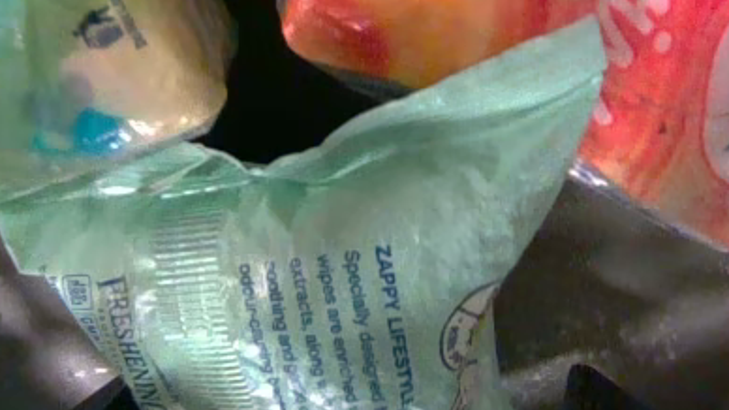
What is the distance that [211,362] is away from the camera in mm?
71

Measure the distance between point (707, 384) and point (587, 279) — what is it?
4.1 cm

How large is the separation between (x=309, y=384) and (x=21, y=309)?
76mm

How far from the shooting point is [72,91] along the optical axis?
0.218ft

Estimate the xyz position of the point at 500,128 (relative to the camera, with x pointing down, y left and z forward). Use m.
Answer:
(-0.009, -0.016, 0.071)

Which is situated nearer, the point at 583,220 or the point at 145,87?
the point at 145,87

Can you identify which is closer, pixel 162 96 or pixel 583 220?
pixel 162 96

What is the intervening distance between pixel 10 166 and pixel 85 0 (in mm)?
21

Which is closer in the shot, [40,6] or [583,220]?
[40,6]

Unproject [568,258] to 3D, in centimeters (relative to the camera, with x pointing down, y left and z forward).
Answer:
(1.0, -3.9, 11.6)

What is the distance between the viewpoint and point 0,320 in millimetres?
118

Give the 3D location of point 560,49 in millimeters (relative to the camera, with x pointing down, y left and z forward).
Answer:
(-17, -22, 68)

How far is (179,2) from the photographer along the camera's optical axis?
6.7cm

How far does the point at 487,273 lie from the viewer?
7.2 cm

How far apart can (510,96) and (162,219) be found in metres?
0.04

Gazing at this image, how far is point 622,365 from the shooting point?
129 mm

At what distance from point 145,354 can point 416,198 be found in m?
0.04

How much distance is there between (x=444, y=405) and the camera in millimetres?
75

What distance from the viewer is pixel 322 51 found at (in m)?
0.07

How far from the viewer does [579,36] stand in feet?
0.22
